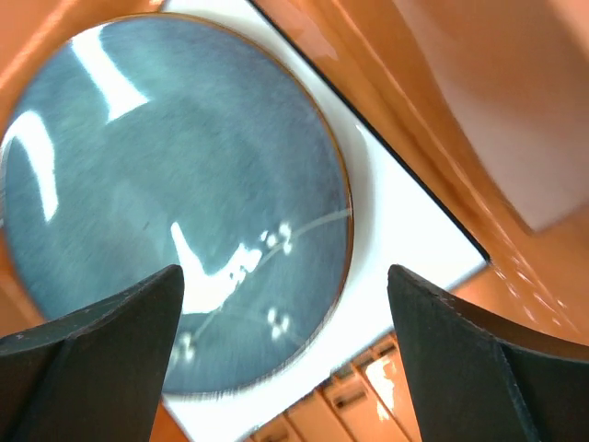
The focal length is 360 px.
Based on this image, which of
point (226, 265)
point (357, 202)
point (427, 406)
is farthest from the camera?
point (226, 265)

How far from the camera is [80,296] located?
0.731ft

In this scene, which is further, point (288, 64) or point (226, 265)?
point (226, 265)

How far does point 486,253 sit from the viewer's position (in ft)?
0.575

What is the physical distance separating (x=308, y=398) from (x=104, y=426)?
17.4 centimetres

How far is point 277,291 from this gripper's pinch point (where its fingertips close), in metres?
0.053

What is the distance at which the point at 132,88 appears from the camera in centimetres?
19.9

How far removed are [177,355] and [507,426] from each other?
19.1 cm

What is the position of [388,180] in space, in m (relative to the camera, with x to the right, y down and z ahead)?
(0.047, -0.021, 0.179)

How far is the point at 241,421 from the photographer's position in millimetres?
221

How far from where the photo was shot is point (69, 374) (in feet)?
0.234

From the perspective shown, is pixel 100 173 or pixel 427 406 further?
pixel 100 173

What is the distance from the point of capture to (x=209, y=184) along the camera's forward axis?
0.657 ft

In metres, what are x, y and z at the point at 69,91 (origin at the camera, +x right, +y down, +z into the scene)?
(-0.130, -0.076, 0.206)

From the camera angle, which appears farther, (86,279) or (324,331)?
(86,279)

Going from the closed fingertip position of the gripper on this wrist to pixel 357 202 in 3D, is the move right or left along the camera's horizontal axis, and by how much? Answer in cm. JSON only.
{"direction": "right", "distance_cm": 3.6}

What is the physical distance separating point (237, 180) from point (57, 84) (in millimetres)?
121

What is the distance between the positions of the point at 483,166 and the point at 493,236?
0.136 feet

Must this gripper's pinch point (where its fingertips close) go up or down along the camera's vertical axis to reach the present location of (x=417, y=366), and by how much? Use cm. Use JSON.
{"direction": "down", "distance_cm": 2.5}

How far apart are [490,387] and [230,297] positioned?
15.5 cm

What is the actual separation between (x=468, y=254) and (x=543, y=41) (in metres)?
0.119

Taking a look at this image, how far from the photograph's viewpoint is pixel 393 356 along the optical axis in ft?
0.719

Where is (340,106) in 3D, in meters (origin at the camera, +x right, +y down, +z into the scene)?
(0.023, -0.059, 0.180)

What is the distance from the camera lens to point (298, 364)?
0.682 feet

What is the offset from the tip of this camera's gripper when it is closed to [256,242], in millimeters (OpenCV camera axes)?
(-17, -10, 51)

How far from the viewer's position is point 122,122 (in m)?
0.204

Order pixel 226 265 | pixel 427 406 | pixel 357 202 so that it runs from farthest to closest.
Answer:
pixel 226 265, pixel 357 202, pixel 427 406
